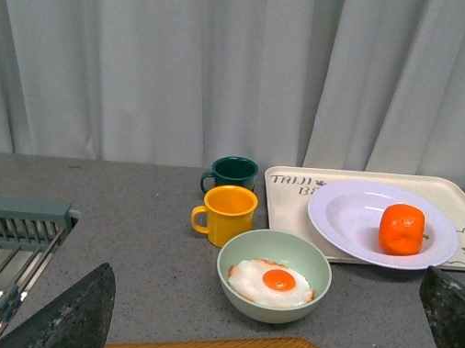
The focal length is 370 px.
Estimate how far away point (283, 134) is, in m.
0.702
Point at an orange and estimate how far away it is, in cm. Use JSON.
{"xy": [402, 227], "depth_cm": 51.6}
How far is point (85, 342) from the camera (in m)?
0.082
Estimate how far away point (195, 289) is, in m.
0.473
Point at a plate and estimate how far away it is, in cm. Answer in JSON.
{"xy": [346, 208], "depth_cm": 64.7}
